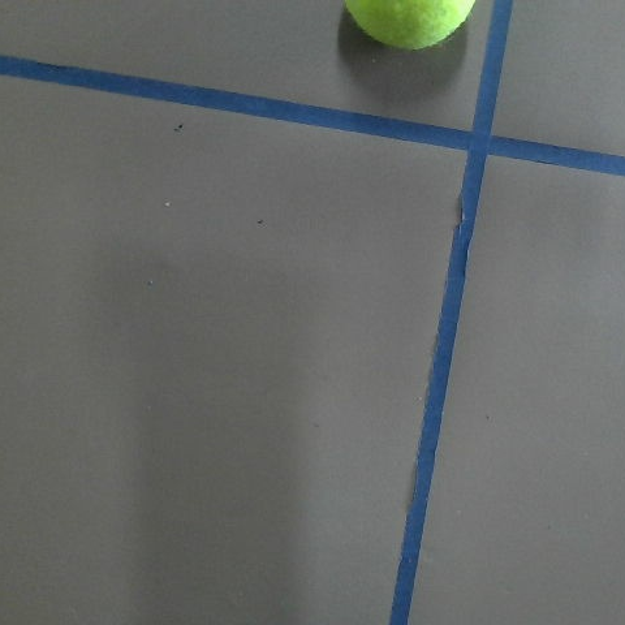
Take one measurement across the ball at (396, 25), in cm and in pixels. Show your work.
True size ~ 4.9 cm
Edge pixels: (357, 25), (461, 25)
Size in pixels = 461 - 357 = 104 px
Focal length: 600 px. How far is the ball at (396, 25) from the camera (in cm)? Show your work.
Distance from the camera = focal length * true size / size in pixels = 600 * 4.9 / 104 = 28.3 cm
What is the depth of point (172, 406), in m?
0.328
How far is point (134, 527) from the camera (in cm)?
33.3
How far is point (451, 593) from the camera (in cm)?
33.8
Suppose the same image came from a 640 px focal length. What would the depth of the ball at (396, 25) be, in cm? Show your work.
Distance from the camera = focal length * true size / size in pixels = 640 * 4.9 / 104 = 30.2 cm
